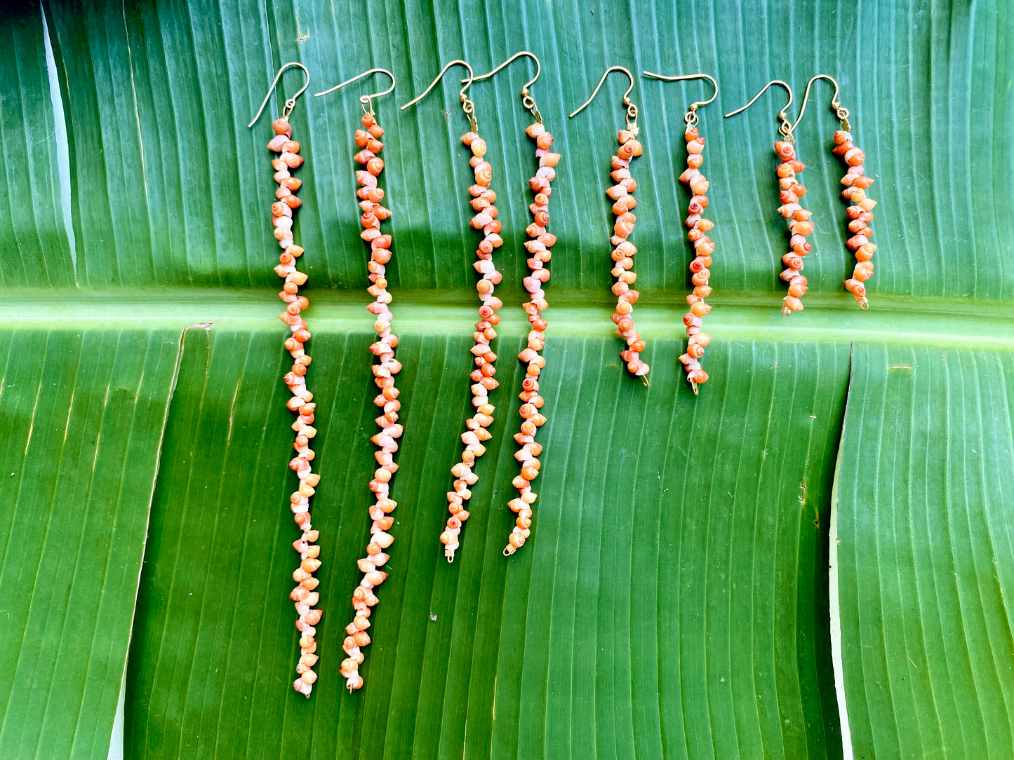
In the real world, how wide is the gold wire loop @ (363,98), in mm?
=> 10 millimeters
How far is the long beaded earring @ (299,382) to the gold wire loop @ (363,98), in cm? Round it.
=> 7 centimeters
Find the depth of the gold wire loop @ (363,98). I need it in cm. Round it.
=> 17 centimeters
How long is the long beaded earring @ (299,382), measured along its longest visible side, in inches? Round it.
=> 6 inches
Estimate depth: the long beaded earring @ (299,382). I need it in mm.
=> 166 millimeters
